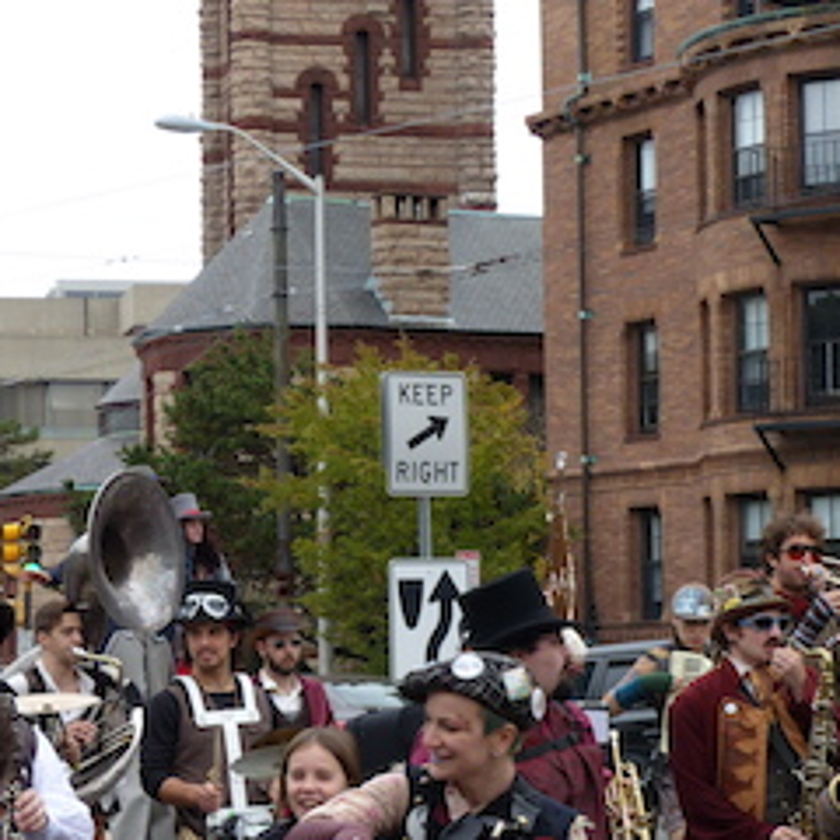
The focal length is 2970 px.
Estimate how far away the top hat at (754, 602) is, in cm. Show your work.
Endpoints: (715, 618), (784, 600)
True span ≈ 20.7 cm
Apparent span = √((784 - 715)² + (618 - 600)²) = 71 px
Distance from the camera = focal length × true span / apparent span = 2970 × 20.7 / 71 = 865.9 cm
